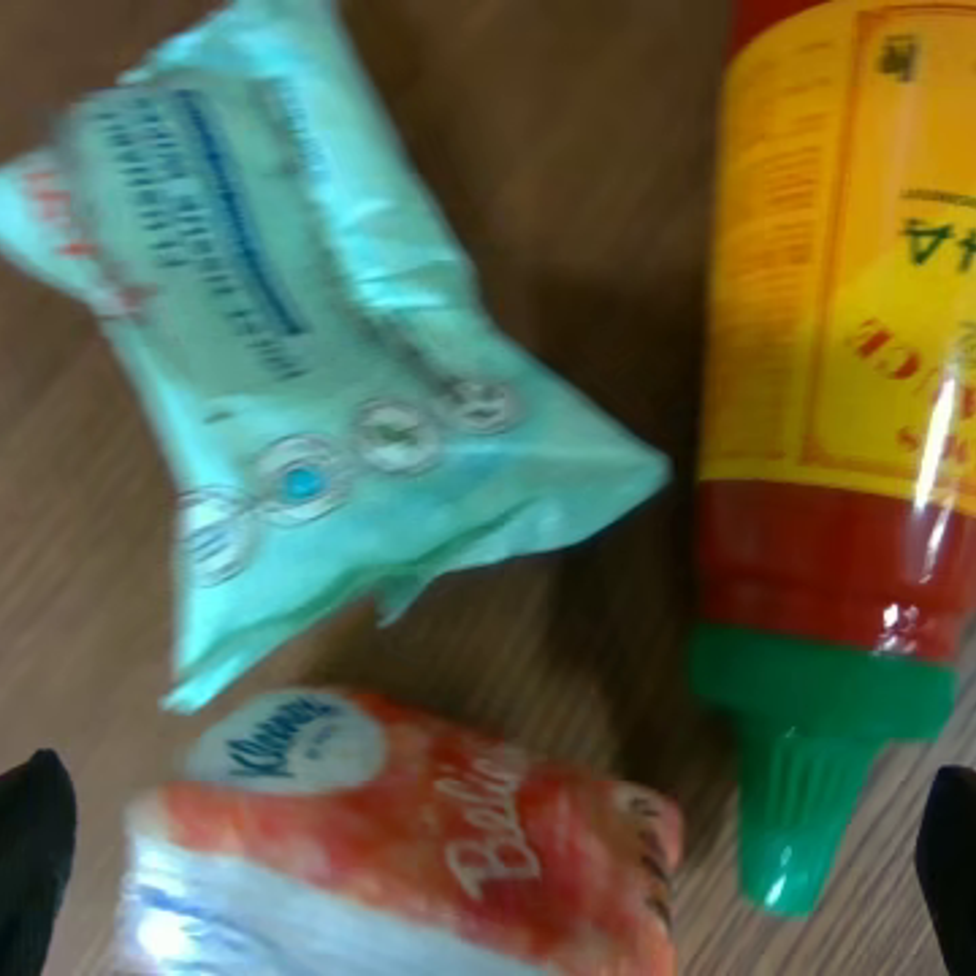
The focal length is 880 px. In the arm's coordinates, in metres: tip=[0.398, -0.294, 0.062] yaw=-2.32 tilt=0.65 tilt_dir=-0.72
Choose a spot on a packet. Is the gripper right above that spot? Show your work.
Packet: pixel (386, 451)
Going straight down, the gripper lands at: (503, 757)
Offset right in the image ~ -0.017 m
Offset up in the image ~ 0.047 m
Image right, in the arm's axes = (cos(yaw), sin(yaw)) = (cos(-2.32), sin(-2.32)) = (-0.681, -0.732)
Image up, in the arm's axes = (-sin(yaw), cos(yaw)) = (0.732, -0.681)
Move = offset right * image right + offset up * image up = -0.017 * (-0.681, -0.732) + 0.047 * (0.732, -0.681) = (0.046, -0.020) m
Goal = tip + move = (0.398, -0.294) + (0.046, -0.020) = (0.444, -0.314) m
Length of the move = sqrt(0.046**2 + (-0.020)**2) = 0.050 m
Lined up (within 0.02 m)? 0.050 >= 0.02, so no
